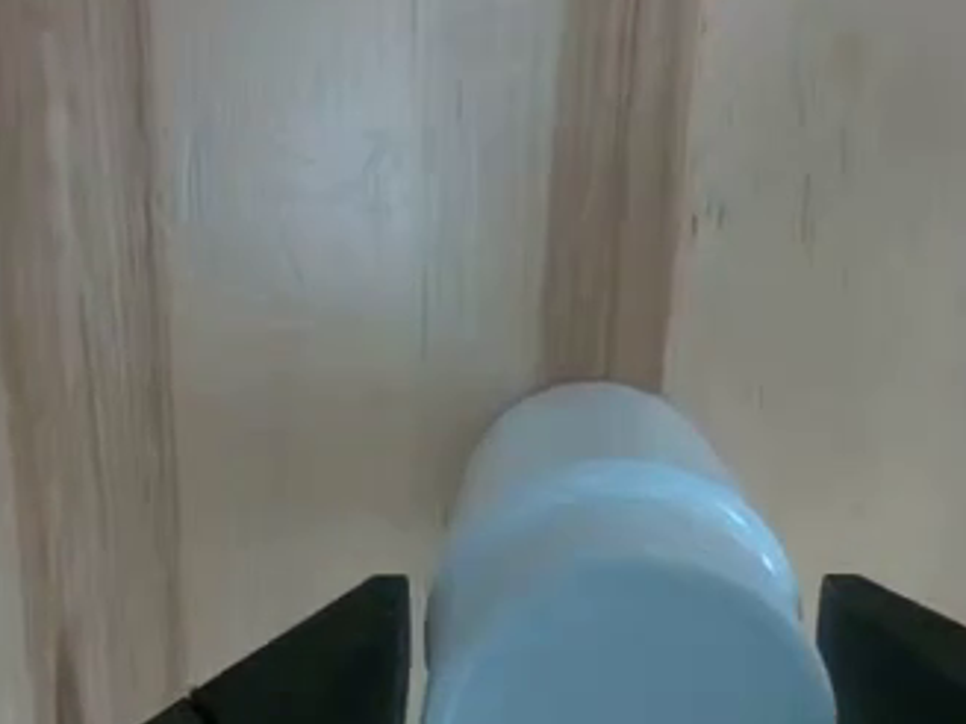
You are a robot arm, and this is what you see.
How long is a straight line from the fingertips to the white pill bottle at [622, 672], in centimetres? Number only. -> 2.8
